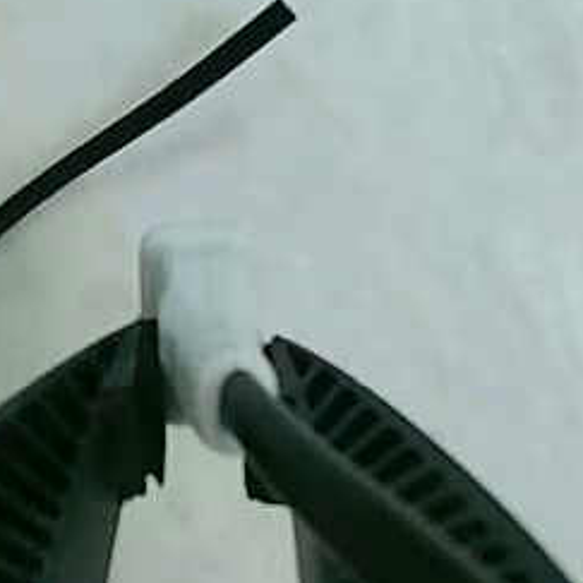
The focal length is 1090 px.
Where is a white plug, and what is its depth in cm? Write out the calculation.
Position in the image: (193, 286)
Opposite edges: (160, 349), (258, 325)
Size in the image = sqrt((258 - 160)^2 + (349 - 325)^2) = 101 px
Actual size: about 1.2 cm
Depth = focal length * actual size / size in the image = 1090 * 1.2 / 101 = 13.0 cm
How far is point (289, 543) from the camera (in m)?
0.21
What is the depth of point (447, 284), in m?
0.21
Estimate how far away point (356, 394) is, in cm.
12.0
